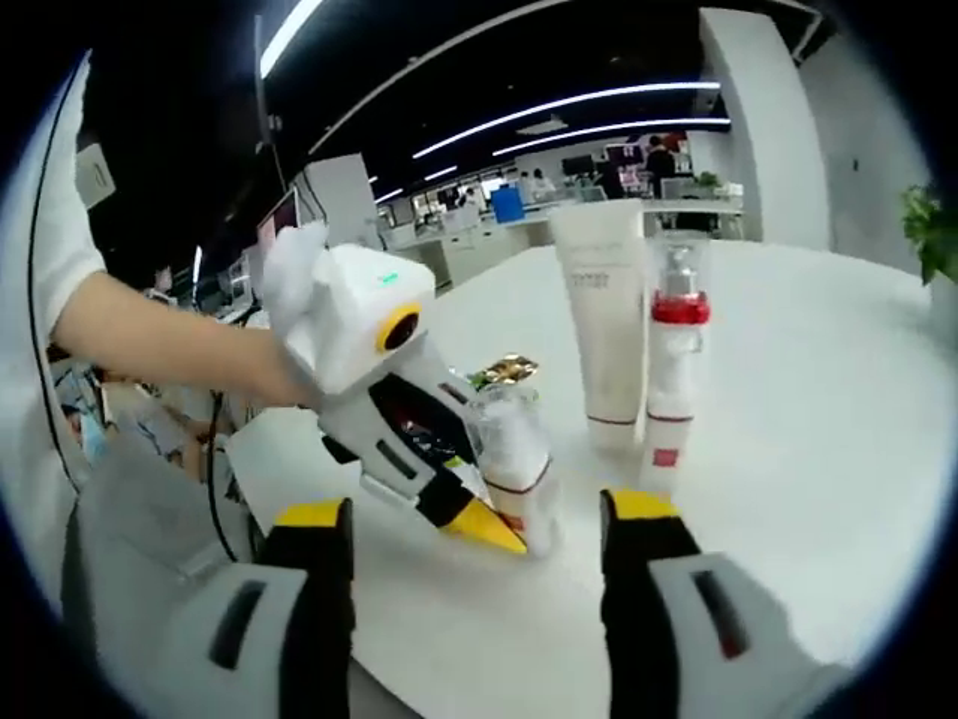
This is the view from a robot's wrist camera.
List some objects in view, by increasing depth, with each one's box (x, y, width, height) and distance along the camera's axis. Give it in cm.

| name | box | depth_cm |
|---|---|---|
| white squeeze tube | [467, 383, 93, 174] | 12.5 |
| white red bottle | [639, 244, 72, 249] | 14.5 |
| white squeeze tube | [549, 199, 98, 252] | 16.6 |
| gold foil wrapper | [475, 354, 64, 31] | 39.4 |
| blue box | [491, 186, 34, 37] | 270.1 |
| computer monitor | [606, 144, 38, 22] | 356.0 |
| computer monitor | [561, 156, 35, 21] | 413.1 |

